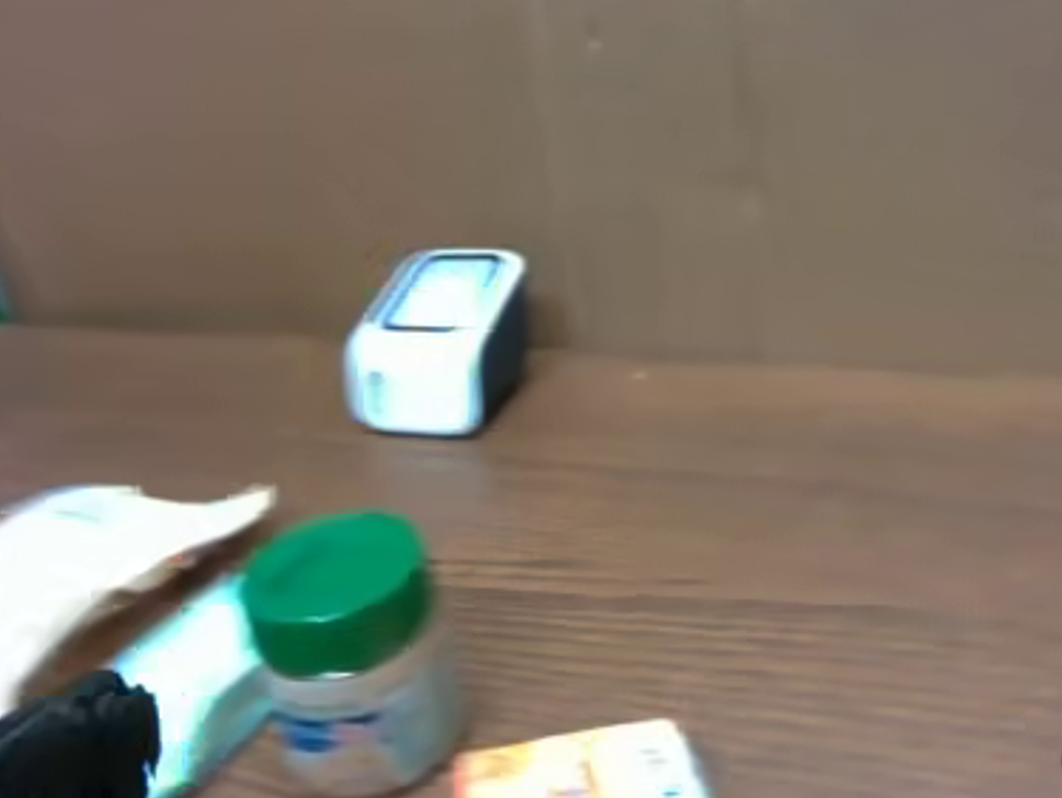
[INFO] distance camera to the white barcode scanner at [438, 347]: 57.2 cm
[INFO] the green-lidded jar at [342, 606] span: 10.0 cm
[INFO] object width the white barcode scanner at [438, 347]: 11.7 cm
